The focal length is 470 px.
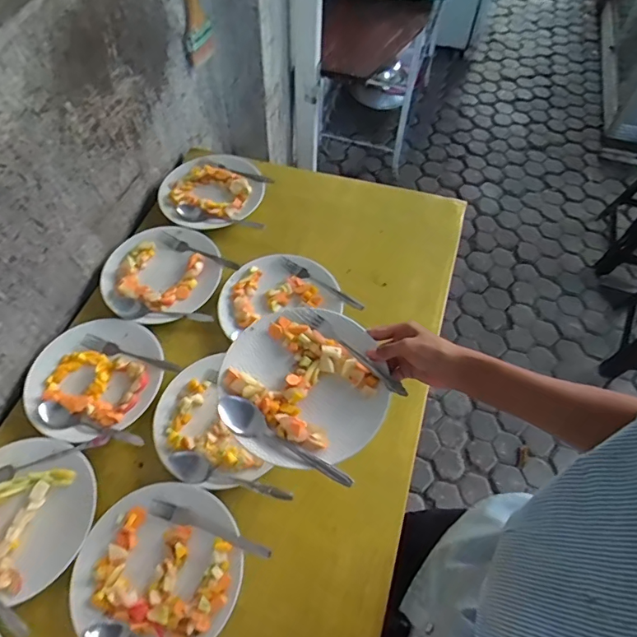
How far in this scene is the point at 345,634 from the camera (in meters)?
0.57

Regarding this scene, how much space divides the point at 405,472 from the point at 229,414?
0.902 ft

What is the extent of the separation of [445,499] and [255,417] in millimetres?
1057

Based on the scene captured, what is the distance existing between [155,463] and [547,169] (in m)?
2.23

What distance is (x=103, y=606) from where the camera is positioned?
56.0 cm

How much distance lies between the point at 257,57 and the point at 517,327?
4.128ft

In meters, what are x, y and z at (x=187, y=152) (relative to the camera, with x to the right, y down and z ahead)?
(-0.290, -0.367, 1.044)

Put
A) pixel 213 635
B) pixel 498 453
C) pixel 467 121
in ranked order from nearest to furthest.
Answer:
pixel 213 635 < pixel 498 453 < pixel 467 121

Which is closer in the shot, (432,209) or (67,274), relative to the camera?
(67,274)

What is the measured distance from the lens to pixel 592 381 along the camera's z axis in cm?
163.8

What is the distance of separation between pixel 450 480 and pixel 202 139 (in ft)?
3.87

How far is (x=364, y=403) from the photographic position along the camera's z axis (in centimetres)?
55.4

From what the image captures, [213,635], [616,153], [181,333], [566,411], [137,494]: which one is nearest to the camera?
[566,411]

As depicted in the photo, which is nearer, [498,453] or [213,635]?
[213,635]

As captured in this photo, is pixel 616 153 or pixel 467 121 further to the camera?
pixel 467 121

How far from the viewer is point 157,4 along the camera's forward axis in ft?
2.74

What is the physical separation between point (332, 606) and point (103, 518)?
314 millimetres

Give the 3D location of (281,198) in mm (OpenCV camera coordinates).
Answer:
(-73, -238, 938)

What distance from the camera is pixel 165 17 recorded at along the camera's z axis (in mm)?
868

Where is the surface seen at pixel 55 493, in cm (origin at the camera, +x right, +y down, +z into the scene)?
(-35.5, 23.6, 63.7)

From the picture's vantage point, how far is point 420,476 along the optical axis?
1424mm

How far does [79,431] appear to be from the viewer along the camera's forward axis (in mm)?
680

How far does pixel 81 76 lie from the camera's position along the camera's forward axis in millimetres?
709
